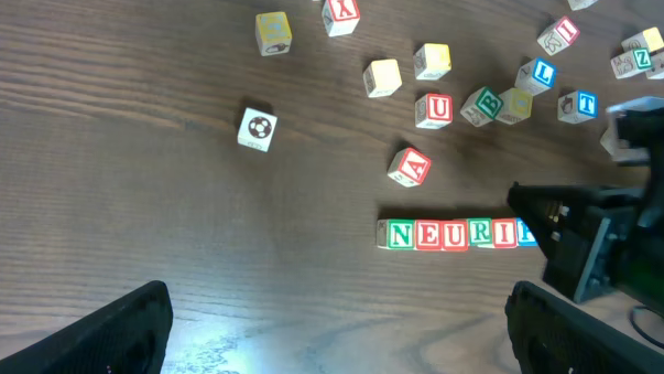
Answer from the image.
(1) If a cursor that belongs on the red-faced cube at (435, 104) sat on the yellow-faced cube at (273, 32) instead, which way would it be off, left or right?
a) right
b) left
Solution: b
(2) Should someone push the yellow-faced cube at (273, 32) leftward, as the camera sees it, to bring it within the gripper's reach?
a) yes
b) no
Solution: b
